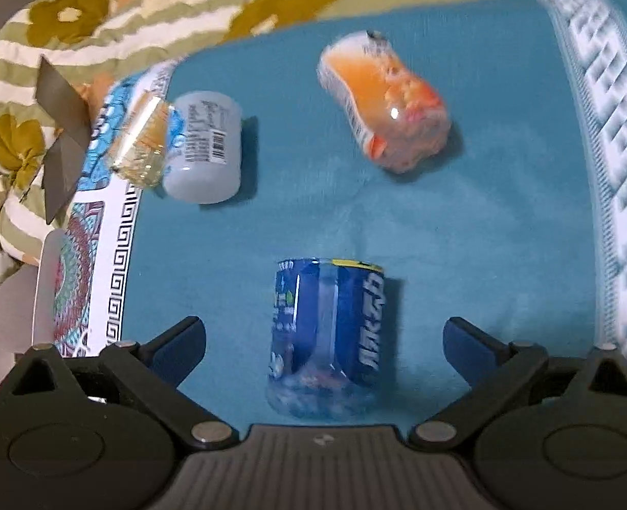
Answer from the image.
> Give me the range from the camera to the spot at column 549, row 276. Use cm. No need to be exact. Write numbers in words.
twenty centimetres
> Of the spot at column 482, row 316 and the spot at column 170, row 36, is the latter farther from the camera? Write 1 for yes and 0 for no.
1
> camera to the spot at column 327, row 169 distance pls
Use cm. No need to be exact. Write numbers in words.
twenty-eight centimetres
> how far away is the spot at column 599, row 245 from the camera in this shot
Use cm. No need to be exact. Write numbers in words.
nineteen centimetres
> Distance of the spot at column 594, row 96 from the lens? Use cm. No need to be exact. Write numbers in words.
twenty centimetres
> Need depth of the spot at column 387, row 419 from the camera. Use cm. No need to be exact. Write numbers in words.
twenty-three centimetres
